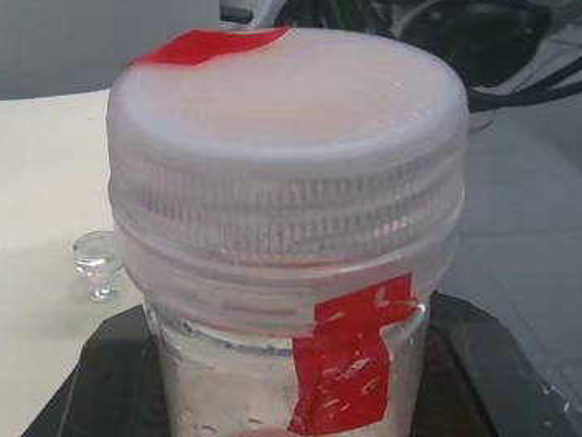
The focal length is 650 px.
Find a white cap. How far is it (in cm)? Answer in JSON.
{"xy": [287, 177], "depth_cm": 5.6}
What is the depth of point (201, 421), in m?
0.074
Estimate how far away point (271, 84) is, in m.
0.070
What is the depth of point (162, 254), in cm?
6.4
